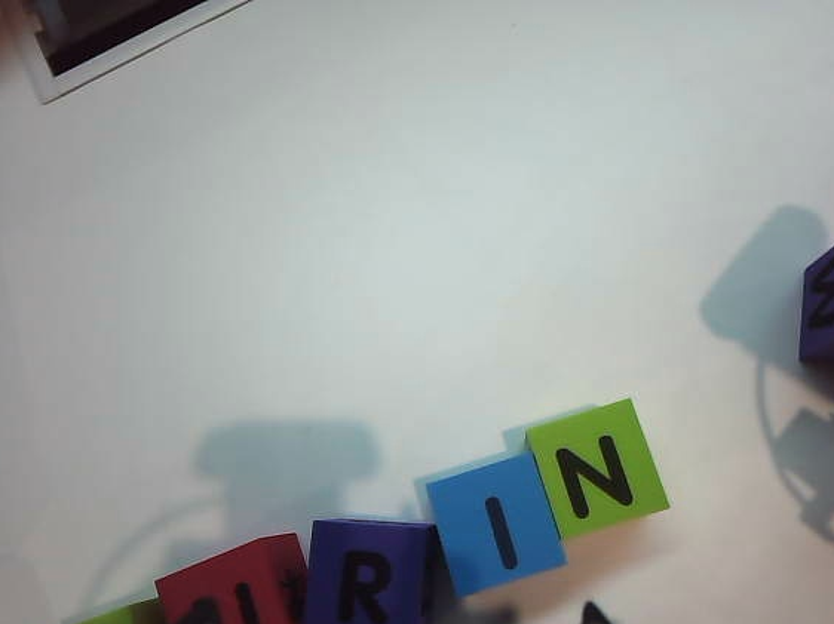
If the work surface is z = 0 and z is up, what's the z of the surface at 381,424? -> 0.0 cm
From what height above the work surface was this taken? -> 35.0 cm
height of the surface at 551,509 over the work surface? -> 4.9 cm
